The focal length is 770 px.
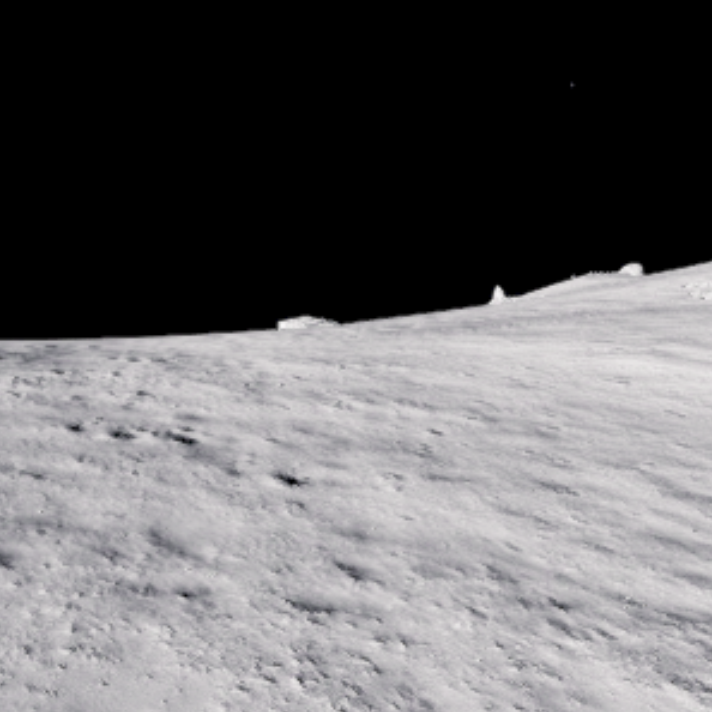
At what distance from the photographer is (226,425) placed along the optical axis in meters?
15.5

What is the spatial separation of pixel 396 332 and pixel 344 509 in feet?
73.7

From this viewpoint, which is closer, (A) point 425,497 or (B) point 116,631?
(B) point 116,631

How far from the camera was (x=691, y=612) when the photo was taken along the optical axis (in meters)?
8.43

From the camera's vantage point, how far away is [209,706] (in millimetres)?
6010

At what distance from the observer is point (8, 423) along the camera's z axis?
1479cm

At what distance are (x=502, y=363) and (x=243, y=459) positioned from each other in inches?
475

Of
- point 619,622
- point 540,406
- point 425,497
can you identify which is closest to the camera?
point 619,622

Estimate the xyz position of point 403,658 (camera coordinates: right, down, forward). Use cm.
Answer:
(45, 290, 705)

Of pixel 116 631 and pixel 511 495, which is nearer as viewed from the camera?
pixel 116 631

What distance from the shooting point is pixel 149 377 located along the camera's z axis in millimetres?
21230

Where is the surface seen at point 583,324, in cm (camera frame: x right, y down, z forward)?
(868, -100, 3002)

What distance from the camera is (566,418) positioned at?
16.8 metres

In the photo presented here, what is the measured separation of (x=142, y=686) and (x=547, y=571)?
17.0 feet

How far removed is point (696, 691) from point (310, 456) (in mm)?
7751

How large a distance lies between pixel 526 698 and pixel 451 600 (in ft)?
5.93

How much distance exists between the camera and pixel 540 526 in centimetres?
1071

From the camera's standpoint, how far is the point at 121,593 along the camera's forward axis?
25.6 ft

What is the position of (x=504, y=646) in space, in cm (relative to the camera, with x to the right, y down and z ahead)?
(147, 291, 741)

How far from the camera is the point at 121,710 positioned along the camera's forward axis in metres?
5.83

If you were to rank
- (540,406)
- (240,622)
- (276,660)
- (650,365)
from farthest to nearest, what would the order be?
(650,365) > (540,406) > (240,622) > (276,660)

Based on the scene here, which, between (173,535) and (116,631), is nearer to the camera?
(116,631)

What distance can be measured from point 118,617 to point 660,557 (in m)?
6.80
